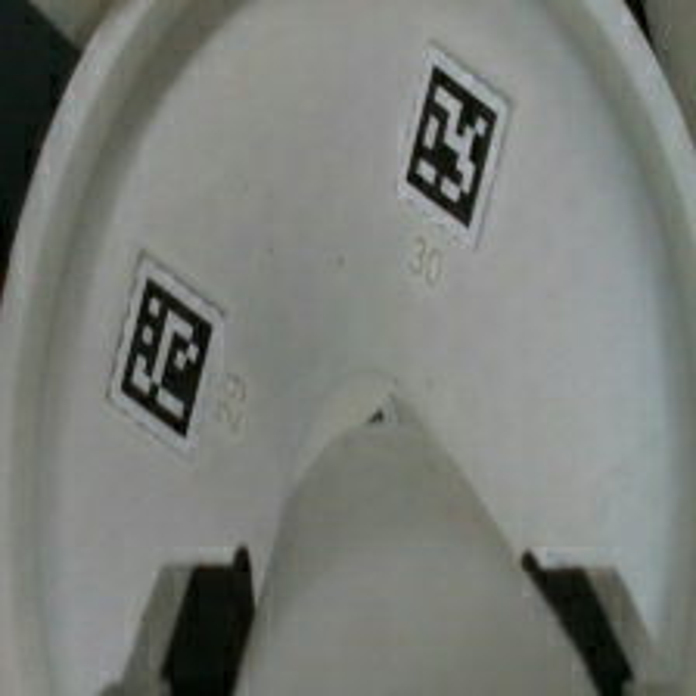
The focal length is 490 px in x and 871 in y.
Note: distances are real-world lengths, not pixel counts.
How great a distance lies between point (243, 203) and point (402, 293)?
4.7 cm

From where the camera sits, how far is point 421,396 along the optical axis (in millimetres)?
140

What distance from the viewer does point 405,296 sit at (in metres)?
0.140

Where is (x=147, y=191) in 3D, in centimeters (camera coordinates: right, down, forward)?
(-5.8, -2.4, 13.8)

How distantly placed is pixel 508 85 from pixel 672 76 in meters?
0.047

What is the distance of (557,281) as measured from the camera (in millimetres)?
140

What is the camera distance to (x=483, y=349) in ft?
0.459

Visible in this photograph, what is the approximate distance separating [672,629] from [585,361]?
0.162ft

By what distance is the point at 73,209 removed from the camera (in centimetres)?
13.4

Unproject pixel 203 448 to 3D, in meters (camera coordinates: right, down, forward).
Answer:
(-0.042, 0.017, 0.140)

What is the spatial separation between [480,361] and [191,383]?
8.2cm

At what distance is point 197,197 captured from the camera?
139mm

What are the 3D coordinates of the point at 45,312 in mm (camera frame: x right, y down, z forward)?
(-83, -5, 133)

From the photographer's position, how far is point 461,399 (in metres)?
0.140

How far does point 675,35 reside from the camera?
13.7 cm

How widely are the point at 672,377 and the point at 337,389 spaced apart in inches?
3.73

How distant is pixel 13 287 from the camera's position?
0.125m

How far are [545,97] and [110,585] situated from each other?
0.145 m
